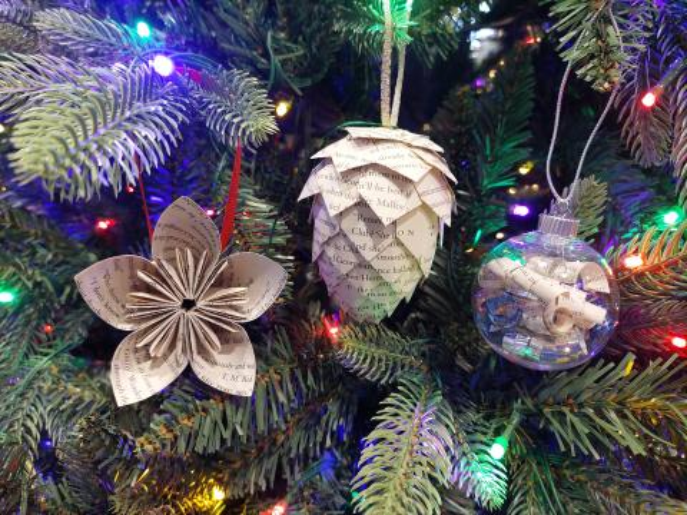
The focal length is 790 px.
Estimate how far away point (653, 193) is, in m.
0.484
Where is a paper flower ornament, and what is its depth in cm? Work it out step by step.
Pixel: (182, 306)
Edge pixels: (110, 376), (251, 252)
Size in the image = sqrt((251 - 110)^2 + (376 - 252)^2) = 188 px
Real size ≈ 10.0 cm
Distance = focal length * real size / size in the image = 790 * 10.0 / 188 = 42.0 cm
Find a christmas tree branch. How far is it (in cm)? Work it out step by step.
Pixel: (379, 354)
Edge pixels: (338, 344), (425, 365)
Size in the image = sqrt((425 - 338)^2 + (365 - 344)^2) = 89 px
Real size ≈ 4.9 cm
Distance = focal length * real size / size in the image = 790 * 4.9 / 89 = 43.5 cm
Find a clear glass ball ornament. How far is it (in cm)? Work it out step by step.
Pixel: (546, 298)
Edge pixels: (528, 233), (566, 368)
Size in the image = sqrt((566 - 528)^2 + (368 - 233)^2) = 140 px
Real size ≈ 7.1 cm
Distance = focal length * real size / size in the image = 790 * 7.1 / 140 = 40.1 cm
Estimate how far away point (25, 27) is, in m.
0.443
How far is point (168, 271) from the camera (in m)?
0.423
